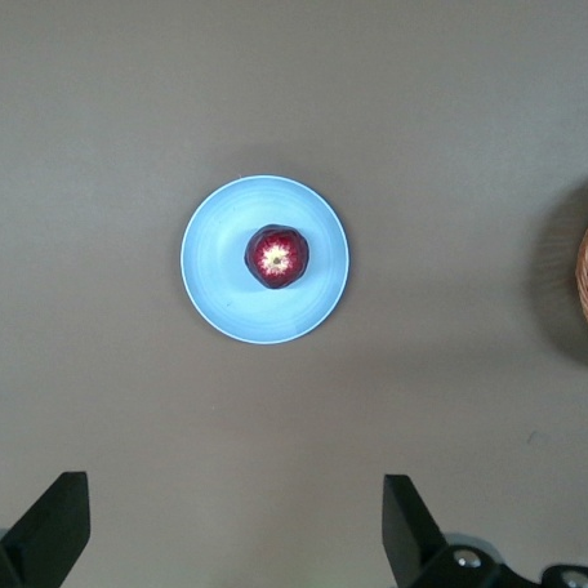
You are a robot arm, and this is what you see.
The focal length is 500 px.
> So how far is the apple at pixel column 279, row 248 from the blue plate at pixel column 253, row 312, in inches? Digits only.
4.6
> For my lab report, what is the width of the apple at pixel column 279, row 248, in inches? Digits only.
2.6
> Measure the width of the blue plate at pixel column 253, row 312 from the image. Report lengths in inches. Digits only.
7.9
> Please tell me the depth of the apple at pixel column 279, row 248 as seen from the camera. Report lengths in inches. Digits only.
20.9
